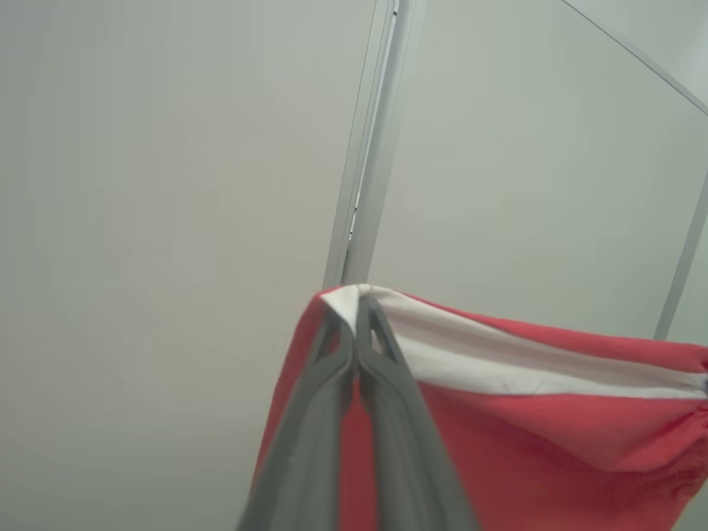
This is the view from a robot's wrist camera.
(1) which of the spot at pixel 240,310 and the spot at pixel 203,141 does the camera see from farther away
Return JSON.
Solution: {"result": "spot at pixel 240,310"}
(2) Depth ordering question: the spot at pixel 111,381 in front of the spot at pixel 456,189 relative to the camera? Return JSON.
Solution: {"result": true}
(3) From the camera, how far is the spot at pixel 182,442, in cm? A rough figure will do. Return JSON.
Solution: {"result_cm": 48}
